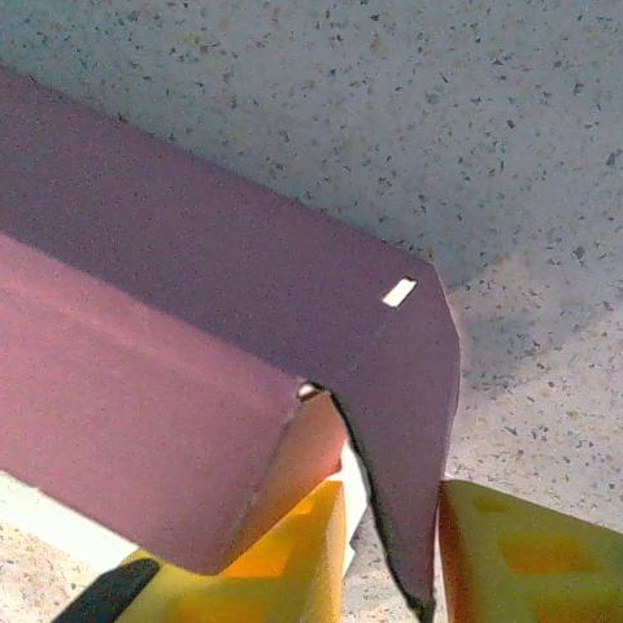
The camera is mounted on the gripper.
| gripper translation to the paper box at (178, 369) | Left: 2.7 centimeters, up: 3.8 centimeters and back: 1.4 centimeters |
